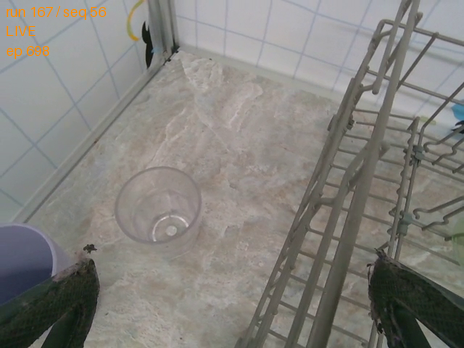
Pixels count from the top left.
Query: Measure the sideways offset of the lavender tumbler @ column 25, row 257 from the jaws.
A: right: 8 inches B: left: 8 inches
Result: B
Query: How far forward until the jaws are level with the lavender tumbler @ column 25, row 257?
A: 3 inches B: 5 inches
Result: B
